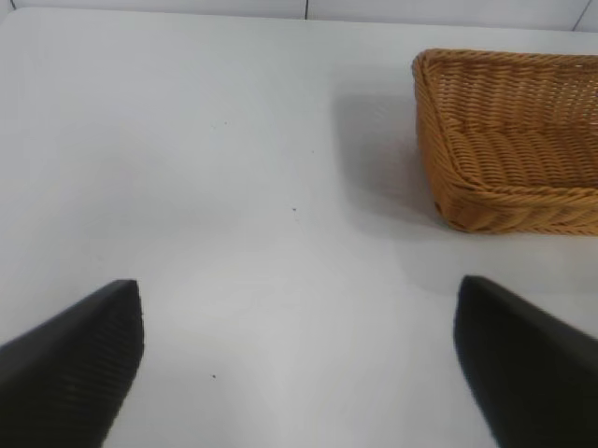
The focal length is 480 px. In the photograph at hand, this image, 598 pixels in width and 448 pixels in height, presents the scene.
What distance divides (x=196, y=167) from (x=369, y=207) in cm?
17.4

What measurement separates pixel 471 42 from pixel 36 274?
1.937ft

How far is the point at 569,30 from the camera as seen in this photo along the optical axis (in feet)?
2.302

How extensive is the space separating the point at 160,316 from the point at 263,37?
0.405 meters

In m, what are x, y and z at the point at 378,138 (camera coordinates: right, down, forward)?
(0.080, -0.079, 0.523)

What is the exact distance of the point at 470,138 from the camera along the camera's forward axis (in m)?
0.509

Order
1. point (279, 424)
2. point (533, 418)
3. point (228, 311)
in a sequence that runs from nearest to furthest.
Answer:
point (533, 418) < point (279, 424) < point (228, 311)

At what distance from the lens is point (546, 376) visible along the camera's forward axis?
0.278 feet

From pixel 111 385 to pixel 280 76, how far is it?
1.692 ft

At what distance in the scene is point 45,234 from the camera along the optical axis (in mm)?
412

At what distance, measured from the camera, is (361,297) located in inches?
15.43

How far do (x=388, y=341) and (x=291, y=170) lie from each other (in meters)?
0.197

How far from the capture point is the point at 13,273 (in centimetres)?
38.5

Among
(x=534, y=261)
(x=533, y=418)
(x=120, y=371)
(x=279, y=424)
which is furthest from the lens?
(x=534, y=261)

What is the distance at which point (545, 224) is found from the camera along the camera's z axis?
411 mm

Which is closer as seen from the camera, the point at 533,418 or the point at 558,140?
the point at 533,418

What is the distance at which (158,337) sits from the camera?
1.172ft

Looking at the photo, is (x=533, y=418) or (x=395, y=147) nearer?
(x=533, y=418)

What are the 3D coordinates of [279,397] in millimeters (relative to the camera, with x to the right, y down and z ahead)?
(-17, 129, 335)

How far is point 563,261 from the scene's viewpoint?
43.0cm

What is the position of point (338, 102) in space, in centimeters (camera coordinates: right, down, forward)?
(3.9, -12.6, 55.8)

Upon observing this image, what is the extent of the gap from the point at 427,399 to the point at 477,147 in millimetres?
270
